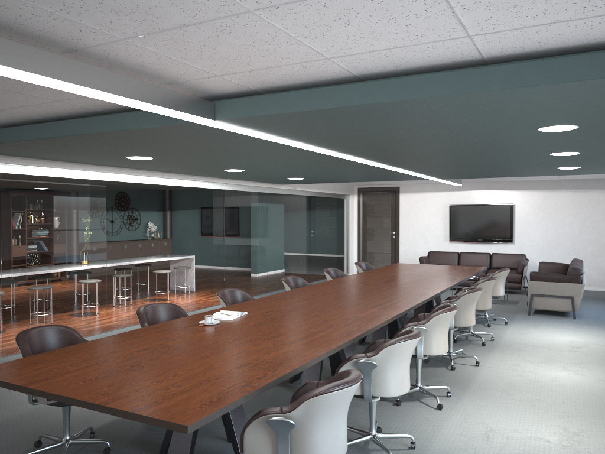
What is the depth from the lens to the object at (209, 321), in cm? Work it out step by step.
Edges: (199, 321), (220, 321)
Actual size across the line of sight: about 14.6 cm
Size in pixels = 220 - 199 = 21 px
Focal length: about 520 px
Distance = focal length * actual size / size in pixels = 520 * 14.6 / 21 = 361.5 cm
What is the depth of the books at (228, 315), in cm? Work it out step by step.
Edges: (213, 314), (246, 314)
Actual size across the line of sight: about 25.3 cm
Size in pixels = 246 - 213 = 33 px
Distance = focal length * actual size / size in pixels = 520 * 25.3 / 33 = 398.7 cm
